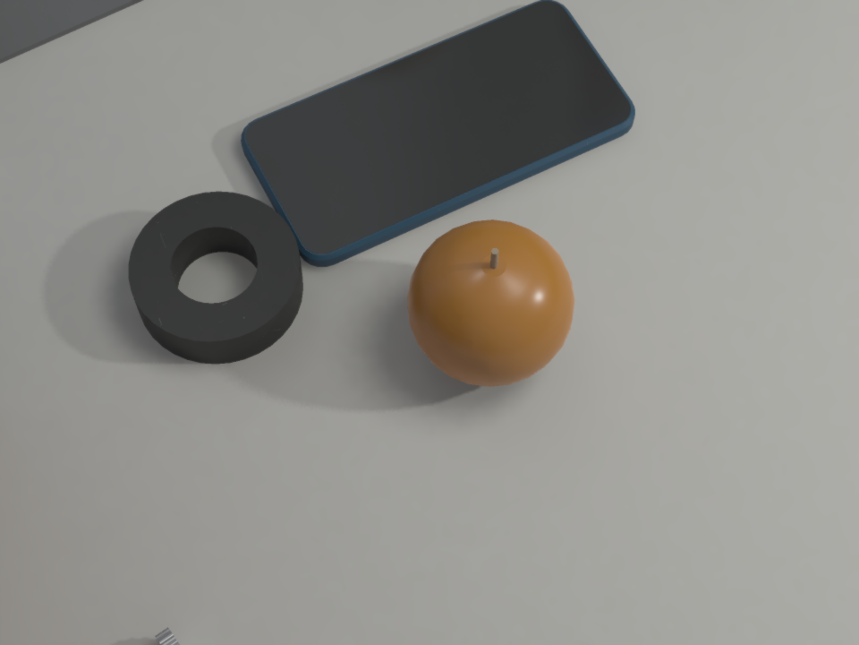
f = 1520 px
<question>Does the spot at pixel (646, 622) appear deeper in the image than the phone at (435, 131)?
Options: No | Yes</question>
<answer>No</answer>
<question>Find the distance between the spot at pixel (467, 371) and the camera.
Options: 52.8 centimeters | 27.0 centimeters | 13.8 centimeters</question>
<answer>52.8 centimeters</answer>
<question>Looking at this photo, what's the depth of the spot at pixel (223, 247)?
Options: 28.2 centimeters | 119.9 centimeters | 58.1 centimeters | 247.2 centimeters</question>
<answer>58.1 centimeters</answer>
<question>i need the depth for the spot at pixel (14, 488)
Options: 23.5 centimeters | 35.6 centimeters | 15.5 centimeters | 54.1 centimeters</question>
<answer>54.1 centimeters</answer>
